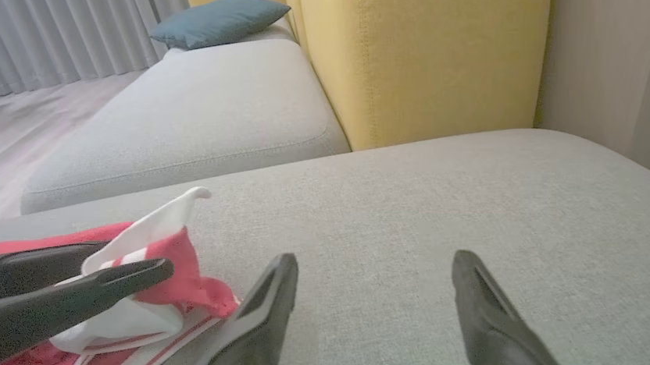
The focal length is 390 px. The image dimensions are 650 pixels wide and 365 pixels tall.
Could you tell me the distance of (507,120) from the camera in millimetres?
628

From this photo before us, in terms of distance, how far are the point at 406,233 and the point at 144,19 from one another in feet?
12.591

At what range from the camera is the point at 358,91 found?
0.629 m

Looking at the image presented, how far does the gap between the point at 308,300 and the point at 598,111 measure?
0.505m

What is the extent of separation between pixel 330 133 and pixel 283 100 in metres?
0.166

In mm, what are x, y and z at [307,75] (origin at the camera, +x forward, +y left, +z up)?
(1056, 43, 276)

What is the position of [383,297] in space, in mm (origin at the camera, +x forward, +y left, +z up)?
(257, -40, -80)

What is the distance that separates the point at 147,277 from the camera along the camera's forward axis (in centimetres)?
18.9

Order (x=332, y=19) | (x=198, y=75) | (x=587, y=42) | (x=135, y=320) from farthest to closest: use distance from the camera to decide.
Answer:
(x=198, y=75)
(x=332, y=19)
(x=587, y=42)
(x=135, y=320)

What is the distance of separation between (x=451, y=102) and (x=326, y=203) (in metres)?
0.327

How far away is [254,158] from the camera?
2.196 ft

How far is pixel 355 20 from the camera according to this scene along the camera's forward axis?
1.880ft

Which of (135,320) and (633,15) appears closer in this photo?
(135,320)

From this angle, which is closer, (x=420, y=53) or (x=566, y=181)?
(x=566, y=181)

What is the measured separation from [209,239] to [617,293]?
1.053ft

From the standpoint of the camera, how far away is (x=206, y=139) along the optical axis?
0.696 m

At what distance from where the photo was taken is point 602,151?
431mm

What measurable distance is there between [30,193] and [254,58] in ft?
2.434

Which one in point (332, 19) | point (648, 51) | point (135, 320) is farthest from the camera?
point (332, 19)

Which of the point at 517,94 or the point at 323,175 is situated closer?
the point at 323,175

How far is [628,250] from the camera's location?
26.1 cm

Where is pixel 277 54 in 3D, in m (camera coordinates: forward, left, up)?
(1.298, 0.145, 0.397)

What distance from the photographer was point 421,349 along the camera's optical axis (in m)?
0.218
